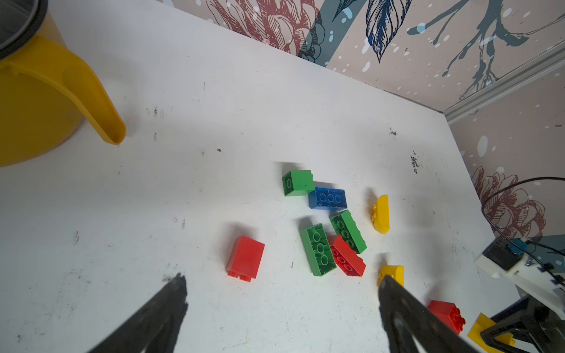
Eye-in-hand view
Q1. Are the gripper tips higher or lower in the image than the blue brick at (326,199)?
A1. lower

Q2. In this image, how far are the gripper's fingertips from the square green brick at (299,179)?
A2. roughly 21.8 centimeters

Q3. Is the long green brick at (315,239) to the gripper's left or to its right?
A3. right

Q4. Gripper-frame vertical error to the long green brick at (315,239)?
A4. 13.6 centimeters down

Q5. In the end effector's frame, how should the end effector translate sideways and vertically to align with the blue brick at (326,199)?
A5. 7.7 centimeters to the right; 10.0 centimeters down

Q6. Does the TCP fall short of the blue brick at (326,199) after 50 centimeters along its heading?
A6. no

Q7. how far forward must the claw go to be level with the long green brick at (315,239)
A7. roughly 16.6 centimeters

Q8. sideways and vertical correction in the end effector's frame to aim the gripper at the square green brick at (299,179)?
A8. 2.8 centimeters to the right; 6.0 centimeters down

